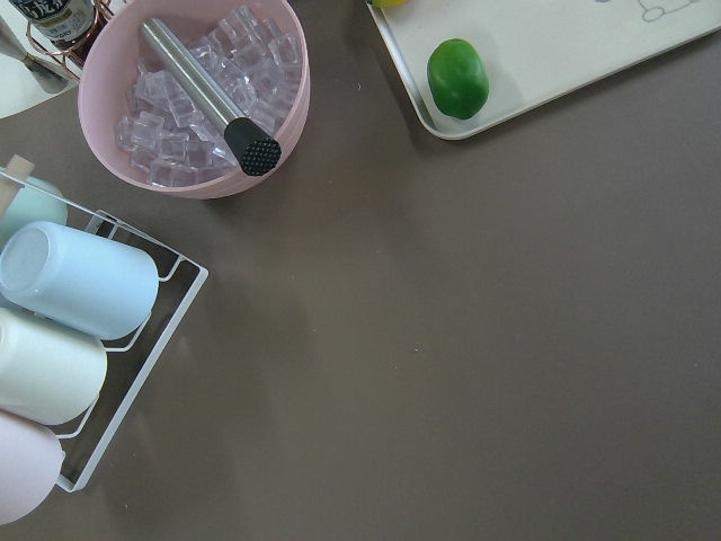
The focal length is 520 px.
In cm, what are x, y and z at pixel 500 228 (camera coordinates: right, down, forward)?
(12.0, -3.9, 45.0)

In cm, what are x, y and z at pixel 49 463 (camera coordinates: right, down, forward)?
(-23.0, 14.0, 38.5)

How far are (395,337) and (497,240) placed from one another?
12.0cm

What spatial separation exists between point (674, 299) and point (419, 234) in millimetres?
209

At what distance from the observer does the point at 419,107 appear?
1.566 ft

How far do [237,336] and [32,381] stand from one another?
164mm

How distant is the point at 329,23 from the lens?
1.709 feet

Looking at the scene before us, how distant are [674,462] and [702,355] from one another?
8.4 centimetres

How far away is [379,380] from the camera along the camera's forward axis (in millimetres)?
442

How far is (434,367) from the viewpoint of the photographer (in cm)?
43.6

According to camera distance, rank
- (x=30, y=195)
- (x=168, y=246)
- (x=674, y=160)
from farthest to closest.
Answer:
(x=168, y=246) > (x=674, y=160) > (x=30, y=195)

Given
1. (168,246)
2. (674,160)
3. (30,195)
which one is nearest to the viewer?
(30,195)

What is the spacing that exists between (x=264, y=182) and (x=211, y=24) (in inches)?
5.84

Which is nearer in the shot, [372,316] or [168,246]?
[372,316]

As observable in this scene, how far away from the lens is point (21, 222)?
0.398 meters

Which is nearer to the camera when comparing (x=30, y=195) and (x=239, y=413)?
(x=30, y=195)

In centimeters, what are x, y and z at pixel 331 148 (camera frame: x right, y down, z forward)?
(-2.8, -11.8, 49.3)

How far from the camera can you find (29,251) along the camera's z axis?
0.340 metres

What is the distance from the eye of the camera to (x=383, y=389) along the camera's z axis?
1.442 ft

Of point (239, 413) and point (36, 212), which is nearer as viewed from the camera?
point (36, 212)

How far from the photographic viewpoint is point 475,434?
42.0 cm

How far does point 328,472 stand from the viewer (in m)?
0.434

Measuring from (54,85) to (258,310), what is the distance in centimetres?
44.0
